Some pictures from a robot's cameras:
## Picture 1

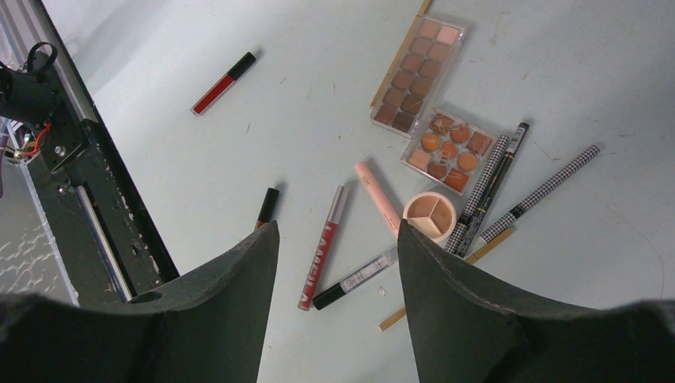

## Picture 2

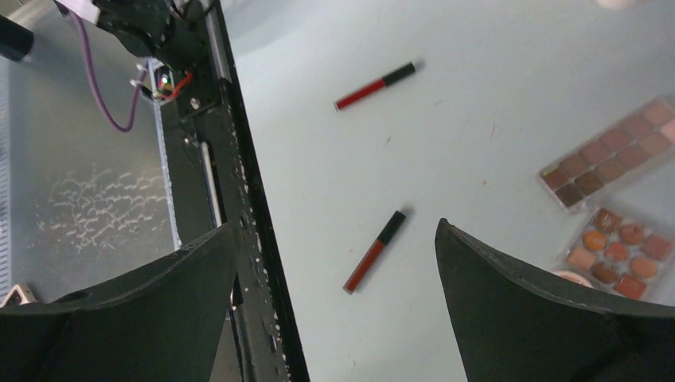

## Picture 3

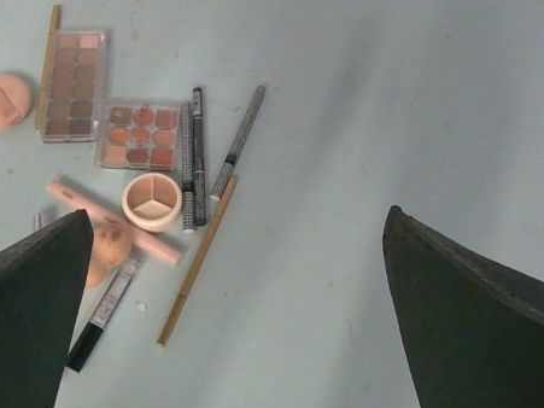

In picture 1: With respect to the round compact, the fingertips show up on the left side of the frame.
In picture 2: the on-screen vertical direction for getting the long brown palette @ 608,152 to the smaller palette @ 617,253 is down
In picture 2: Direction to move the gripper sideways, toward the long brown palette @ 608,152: right.
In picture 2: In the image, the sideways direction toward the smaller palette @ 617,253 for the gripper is right.
